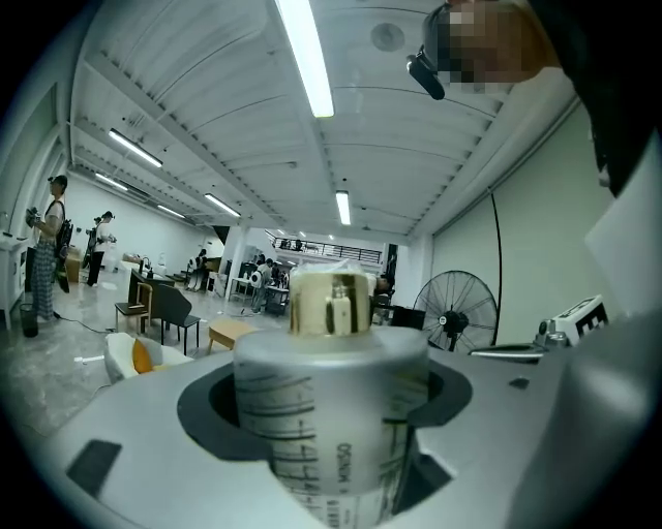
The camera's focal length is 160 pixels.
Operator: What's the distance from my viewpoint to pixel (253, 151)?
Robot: 202.0cm or so.
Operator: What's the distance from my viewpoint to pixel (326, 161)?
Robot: 207.3cm or so.
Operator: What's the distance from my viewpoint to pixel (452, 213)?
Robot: 216.1cm or so.
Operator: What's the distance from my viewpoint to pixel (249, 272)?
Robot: 514.3cm or so.
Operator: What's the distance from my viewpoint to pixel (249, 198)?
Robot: 331.8cm or so.
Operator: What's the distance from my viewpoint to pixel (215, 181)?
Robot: 290.8cm or so.
